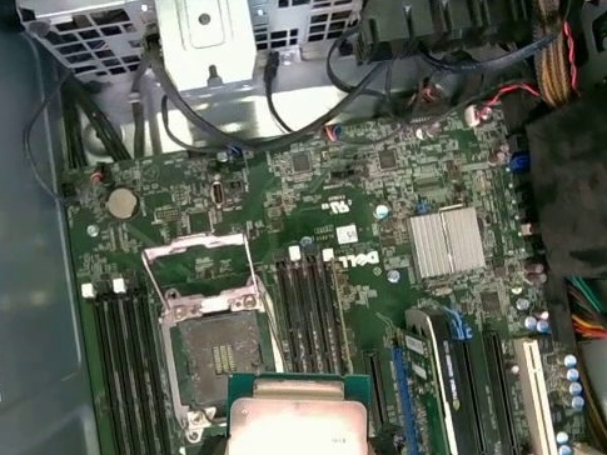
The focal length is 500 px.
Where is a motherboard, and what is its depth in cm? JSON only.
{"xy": [359, 254], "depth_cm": 33.3}
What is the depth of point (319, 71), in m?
0.354
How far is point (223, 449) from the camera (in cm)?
14.2
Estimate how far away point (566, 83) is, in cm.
27.0
